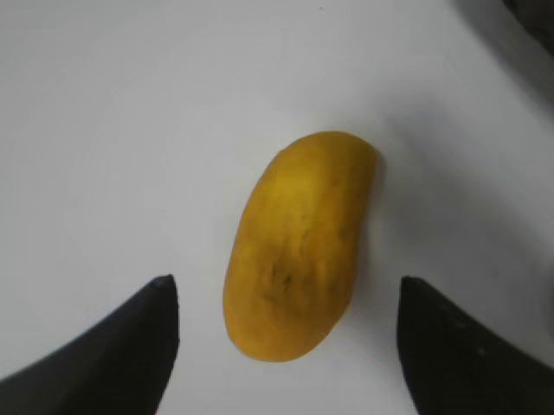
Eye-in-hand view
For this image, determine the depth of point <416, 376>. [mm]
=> 106 mm
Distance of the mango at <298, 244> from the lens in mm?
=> 194 mm
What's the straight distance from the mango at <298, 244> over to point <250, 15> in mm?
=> 141 mm
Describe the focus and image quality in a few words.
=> slightly blurry, with soft shadows
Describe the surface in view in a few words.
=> a plain, pale grey-white surface
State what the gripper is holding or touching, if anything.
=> nothing; its fingers are open
